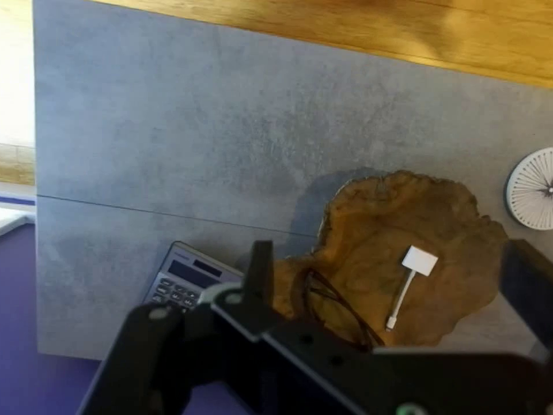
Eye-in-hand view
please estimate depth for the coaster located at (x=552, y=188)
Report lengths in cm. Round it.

49

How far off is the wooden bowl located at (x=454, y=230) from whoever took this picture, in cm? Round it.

49

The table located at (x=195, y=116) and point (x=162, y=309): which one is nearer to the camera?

point (x=162, y=309)

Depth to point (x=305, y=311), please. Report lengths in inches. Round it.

20

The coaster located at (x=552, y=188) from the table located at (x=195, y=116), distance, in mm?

434

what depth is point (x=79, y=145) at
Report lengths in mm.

505

